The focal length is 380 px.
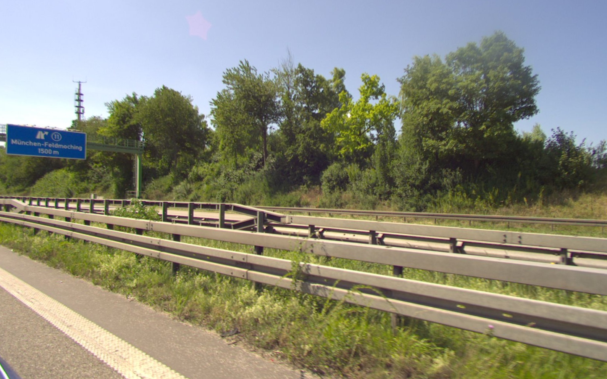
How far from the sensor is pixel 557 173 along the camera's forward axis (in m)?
23.9

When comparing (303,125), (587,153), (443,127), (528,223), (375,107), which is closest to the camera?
(528,223)

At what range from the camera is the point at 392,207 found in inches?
1125

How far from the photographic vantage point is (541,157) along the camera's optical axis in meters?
26.3

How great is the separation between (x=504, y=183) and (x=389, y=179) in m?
7.91

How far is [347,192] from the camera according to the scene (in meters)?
32.7

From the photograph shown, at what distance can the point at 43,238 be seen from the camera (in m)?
10.7

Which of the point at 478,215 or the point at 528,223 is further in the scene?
the point at 478,215

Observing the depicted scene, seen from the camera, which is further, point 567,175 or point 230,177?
point 230,177

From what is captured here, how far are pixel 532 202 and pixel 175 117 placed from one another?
49.1m

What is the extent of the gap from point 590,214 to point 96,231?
967 inches

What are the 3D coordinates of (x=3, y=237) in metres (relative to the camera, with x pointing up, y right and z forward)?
(-1.30, -8.39, 10.68)

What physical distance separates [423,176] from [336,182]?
8.23 m

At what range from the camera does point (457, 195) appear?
86.9 feet

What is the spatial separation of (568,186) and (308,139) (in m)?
21.0

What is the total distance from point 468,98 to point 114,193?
54.6 meters

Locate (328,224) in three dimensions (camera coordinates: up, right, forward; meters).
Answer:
(-0.60, 0.45, 6.80)

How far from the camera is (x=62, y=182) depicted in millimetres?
79937

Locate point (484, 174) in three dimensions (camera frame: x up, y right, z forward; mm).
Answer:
(1026, 12764, 26885)

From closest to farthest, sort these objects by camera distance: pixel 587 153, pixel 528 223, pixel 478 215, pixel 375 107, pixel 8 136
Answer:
pixel 528 223 < pixel 478 215 < pixel 587 153 < pixel 375 107 < pixel 8 136

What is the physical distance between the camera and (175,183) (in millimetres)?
52805

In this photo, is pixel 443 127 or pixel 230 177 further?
pixel 230 177

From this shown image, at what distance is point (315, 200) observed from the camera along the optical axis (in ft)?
113
